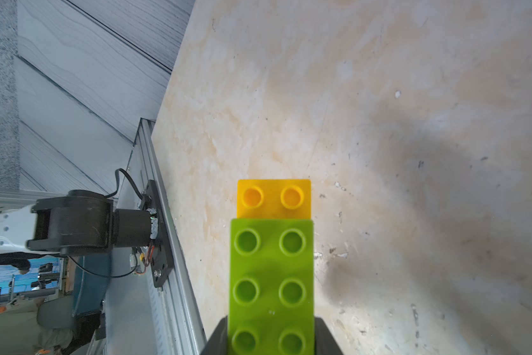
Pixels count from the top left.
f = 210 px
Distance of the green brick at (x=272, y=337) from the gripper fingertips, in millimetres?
31
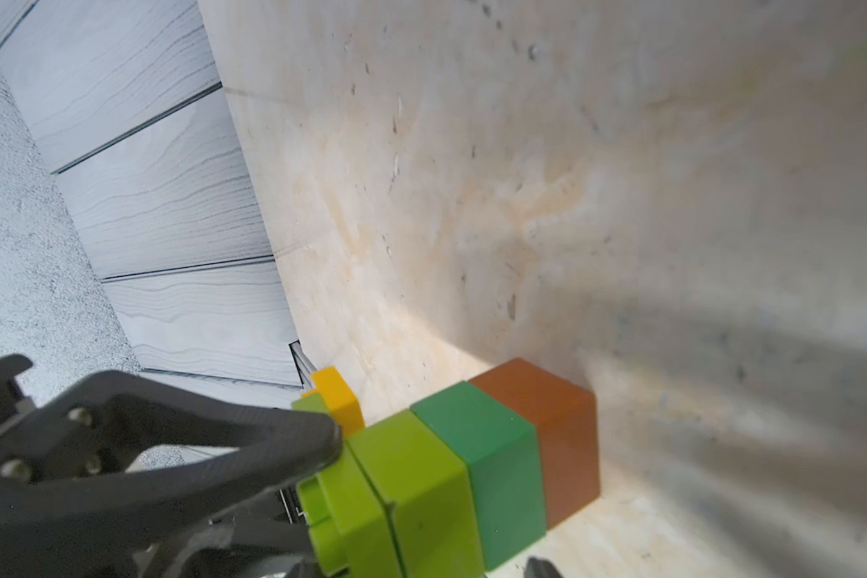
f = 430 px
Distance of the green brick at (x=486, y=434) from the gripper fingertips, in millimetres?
31
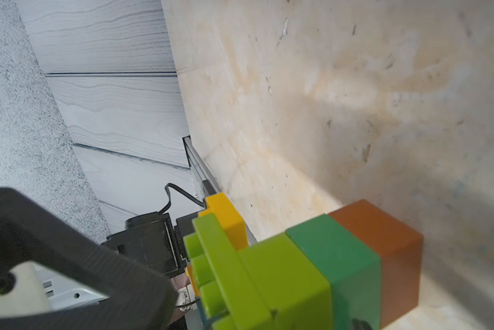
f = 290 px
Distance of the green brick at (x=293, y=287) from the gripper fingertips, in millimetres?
25
